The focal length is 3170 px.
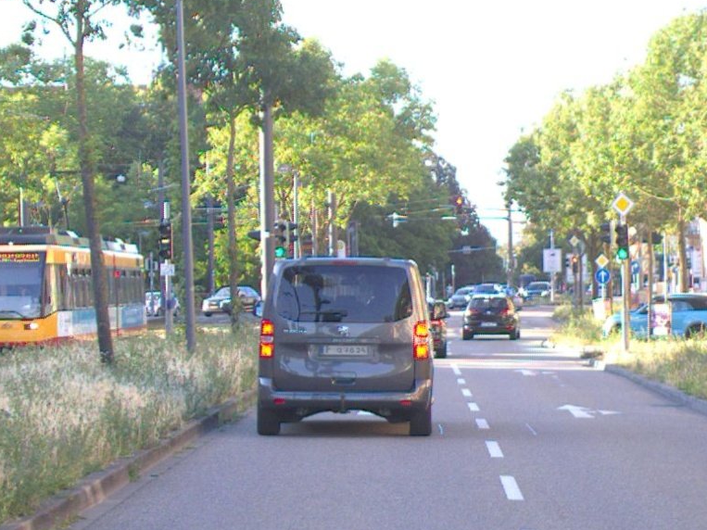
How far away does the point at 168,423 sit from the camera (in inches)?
1094

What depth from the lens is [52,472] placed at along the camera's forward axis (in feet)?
64.4

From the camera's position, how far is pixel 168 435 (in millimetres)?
27766

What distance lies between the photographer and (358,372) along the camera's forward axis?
106 feet

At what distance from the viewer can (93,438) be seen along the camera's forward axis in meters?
22.9

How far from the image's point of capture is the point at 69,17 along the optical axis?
125 feet

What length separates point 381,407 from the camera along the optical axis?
3240cm

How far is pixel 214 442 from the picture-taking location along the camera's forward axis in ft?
102

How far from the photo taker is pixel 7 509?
60.4ft
